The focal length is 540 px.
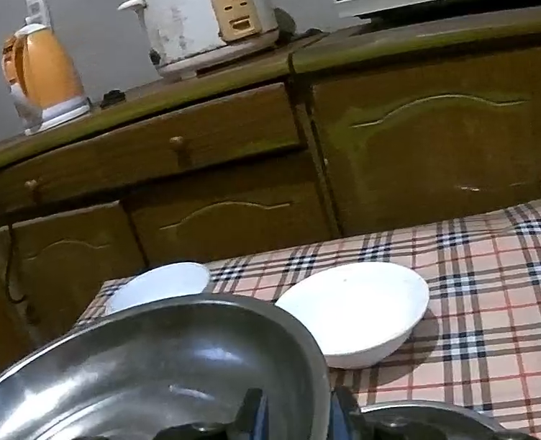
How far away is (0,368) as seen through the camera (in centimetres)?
118.4

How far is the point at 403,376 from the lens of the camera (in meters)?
0.463

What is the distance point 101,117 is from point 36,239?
1.136 ft

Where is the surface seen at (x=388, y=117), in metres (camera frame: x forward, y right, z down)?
(0.803, 0.180, -0.159)

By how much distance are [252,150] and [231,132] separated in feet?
0.147

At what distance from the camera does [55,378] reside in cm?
23.6

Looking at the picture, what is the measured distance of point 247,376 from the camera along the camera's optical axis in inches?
7.90

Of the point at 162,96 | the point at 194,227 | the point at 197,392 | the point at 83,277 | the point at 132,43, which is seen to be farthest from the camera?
the point at 132,43

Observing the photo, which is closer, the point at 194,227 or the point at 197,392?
the point at 197,392

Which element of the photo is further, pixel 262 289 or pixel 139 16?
pixel 139 16

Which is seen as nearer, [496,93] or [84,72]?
[496,93]

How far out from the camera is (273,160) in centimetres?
89.0

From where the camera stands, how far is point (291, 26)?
126.6 cm

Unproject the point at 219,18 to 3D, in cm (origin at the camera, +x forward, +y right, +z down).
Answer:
(96.9, -9.8, -38.4)

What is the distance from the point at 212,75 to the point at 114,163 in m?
0.242

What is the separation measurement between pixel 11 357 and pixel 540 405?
3.957 feet

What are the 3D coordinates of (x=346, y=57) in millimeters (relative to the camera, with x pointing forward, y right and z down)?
(779, 112, -245)

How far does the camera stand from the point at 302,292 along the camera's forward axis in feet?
1.821

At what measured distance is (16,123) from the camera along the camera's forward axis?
160.3 centimetres

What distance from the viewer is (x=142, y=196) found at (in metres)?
0.989

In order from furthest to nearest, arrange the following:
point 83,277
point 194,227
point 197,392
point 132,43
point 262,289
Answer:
point 132,43 → point 83,277 → point 194,227 → point 262,289 → point 197,392

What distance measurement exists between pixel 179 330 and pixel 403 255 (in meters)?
0.473

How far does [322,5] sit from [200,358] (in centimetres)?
117.3
